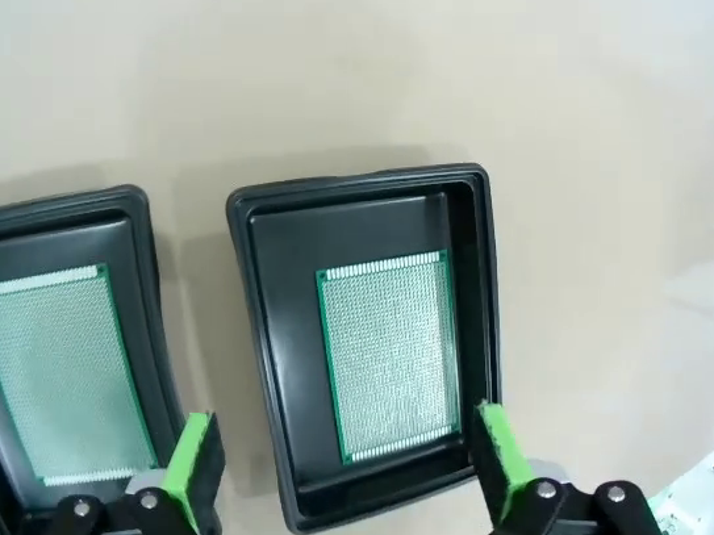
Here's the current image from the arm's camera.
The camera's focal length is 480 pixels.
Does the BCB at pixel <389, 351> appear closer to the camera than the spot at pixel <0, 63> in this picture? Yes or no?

No.

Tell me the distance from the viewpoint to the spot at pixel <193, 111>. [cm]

21.9 cm.

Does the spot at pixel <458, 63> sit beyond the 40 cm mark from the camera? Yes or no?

No.

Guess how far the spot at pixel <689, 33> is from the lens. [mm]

349 mm.

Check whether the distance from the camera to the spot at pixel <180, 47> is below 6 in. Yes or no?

No.

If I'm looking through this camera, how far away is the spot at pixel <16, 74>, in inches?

7.2 in.

